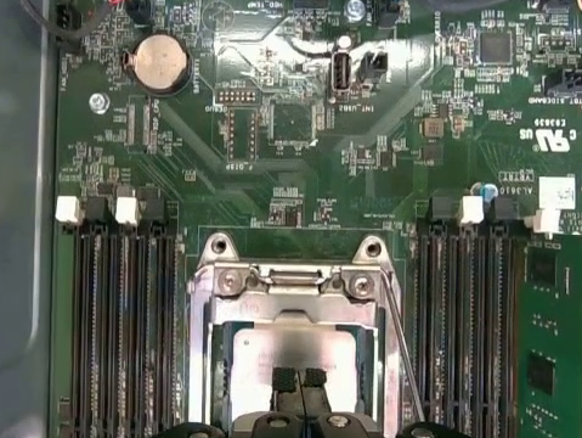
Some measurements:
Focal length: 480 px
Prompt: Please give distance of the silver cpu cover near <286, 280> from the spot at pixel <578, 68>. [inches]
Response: The distance from the silver cpu cover near <286, 280> to the spot at pixel <578, 68> is 5.2 inches.

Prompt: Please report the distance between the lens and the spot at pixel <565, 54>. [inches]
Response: The range from the camera to the spot at pixel <565, 54> is 7.0 inches.

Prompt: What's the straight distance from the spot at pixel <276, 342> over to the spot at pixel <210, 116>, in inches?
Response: The segment joining the spot at pixel <276, 342> and the spot at pixel <210, 116> has a length of 3.3 inches.

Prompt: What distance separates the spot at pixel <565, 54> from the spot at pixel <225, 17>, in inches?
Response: Measured in 3D, the distance from the spot at pixel <565, 54> to the spot at pixel <225, 17> is 4.9 inches.

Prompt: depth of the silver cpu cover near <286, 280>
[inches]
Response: The camera sees the silver cpu cover near <286, 280> at a depth of 6.7 inches.

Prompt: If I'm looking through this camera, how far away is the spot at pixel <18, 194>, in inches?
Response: Looking through the camera, the spot at pixel <18, 194> is about 6.2 inches away.

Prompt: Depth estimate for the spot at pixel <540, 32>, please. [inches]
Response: The distance between the camera and the spot at pixel <540, 32> comes out to 7.0 inches.

